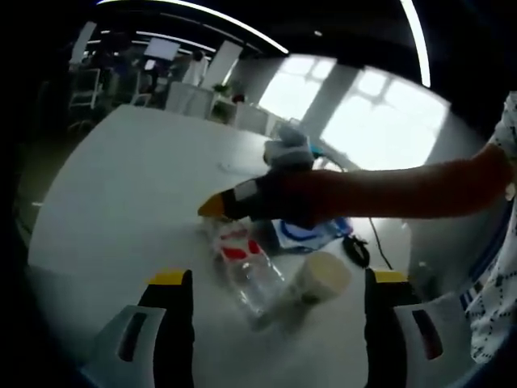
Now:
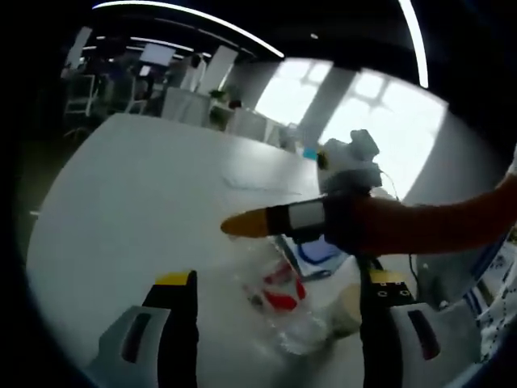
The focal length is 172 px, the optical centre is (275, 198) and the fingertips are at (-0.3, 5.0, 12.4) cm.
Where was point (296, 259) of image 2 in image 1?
[276, 233]
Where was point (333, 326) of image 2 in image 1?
[300, 291]
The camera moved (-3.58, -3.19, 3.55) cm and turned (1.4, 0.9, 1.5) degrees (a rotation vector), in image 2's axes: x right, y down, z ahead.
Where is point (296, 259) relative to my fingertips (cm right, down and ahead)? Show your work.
Same point in image 1: (276, 233)
Lens distortion: too large to triangulate
Depth: about 28.5 cm
Right of the camera: about 3.7 cm
Down from the camera: about 10.5 cm
From the fingertips = (right, down, depth) - fingertips = (3.7, 10.5, 28.5) - (-0.3, 5.0, 12.4) = (4.0, 5.5, 16.1) cm
If I closed now, would that point be between the fingertips? no
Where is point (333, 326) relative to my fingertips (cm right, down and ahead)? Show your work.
Same point in image 1: (300, 291)
Lens distortion: too large to triangulate
Depth: about 15.3 cm
Right of the camera: about 6.9 cm
Down from the camera: about 15.2 cm
From the fingertips = (right, down, depth) - fingertips = (6.9, 15.2, 15.3) - (-0.3, 5.0, 12.4) = (7.2, 10.2, 2.9) cm
If I closed now, would that point be between the fingertips? no
